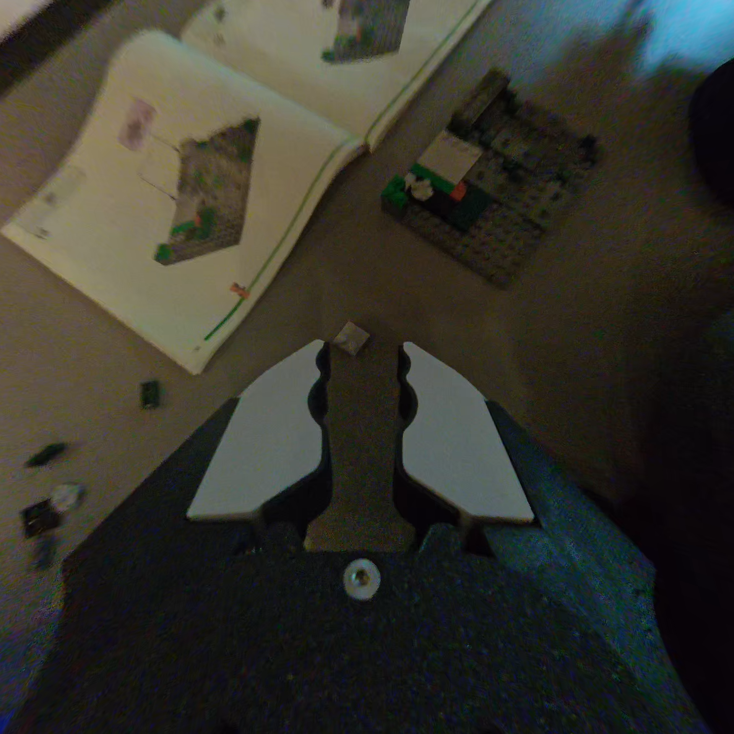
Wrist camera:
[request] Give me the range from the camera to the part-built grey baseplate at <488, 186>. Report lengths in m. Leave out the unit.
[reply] 0.204
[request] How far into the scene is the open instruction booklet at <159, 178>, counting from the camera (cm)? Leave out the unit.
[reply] 20.9
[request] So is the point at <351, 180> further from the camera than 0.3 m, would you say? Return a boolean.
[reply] false
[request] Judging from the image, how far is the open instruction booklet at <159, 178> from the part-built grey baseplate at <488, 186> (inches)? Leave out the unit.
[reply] 8.7
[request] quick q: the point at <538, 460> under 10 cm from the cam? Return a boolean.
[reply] true
